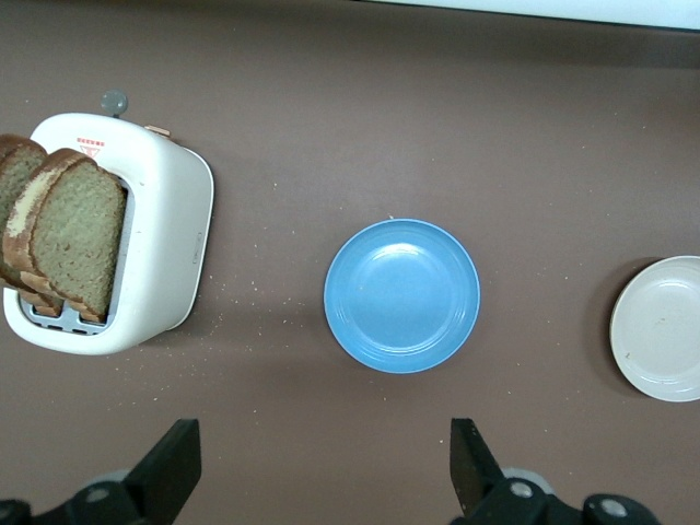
Q1. Which side of centre would the white toaster appear on in a copy of this photo wrongly mirrored left-to-right twice, right or left?
(a) left
(b) right
A1. (a) left

Q2. A person stands in front of the camera, facing it. Which of their hands, left or right, is nearer to the white toaster?
(a) left
(b) right
A2. (b) right

